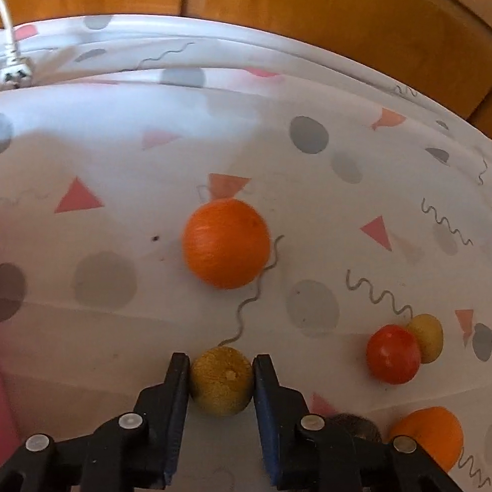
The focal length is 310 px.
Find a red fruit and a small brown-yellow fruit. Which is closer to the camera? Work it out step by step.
Red fruit: at (392, 354), depth ≈ 12.9 cm
Small brown-yellow fruit: at (222, 384), depth ≈ 10.2 cm
Depths: 10.2 < 12.9
Closer to the camera: small brown-yellow fruit
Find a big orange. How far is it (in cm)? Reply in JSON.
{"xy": [225, 243], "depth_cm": 12.1}
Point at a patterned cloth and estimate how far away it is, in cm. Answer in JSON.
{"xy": [132, 143], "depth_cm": 17.4}
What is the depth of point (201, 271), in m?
0.13
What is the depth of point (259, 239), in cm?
12.5
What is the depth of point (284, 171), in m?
0.19
